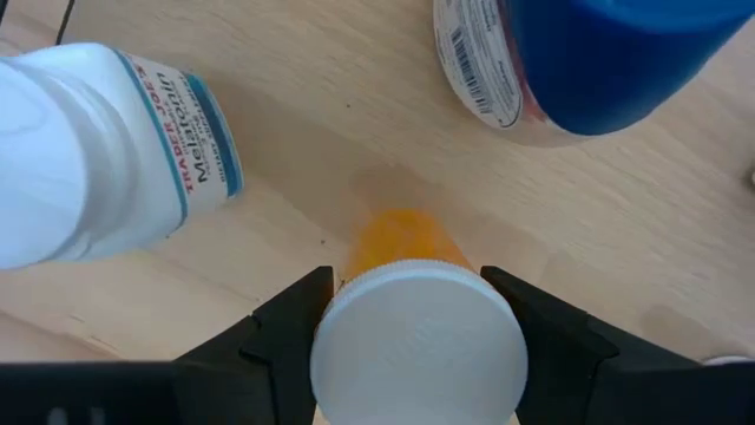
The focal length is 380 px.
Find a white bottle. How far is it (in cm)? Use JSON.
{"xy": [106, 154], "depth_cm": 7.4}
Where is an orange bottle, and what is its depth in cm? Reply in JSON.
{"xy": [406, 325], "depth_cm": 7.3}
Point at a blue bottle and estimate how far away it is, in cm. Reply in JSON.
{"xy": [602, 59], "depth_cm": 7.0}
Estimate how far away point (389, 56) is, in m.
0.148
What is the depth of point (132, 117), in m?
0.087
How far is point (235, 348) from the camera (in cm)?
6.1
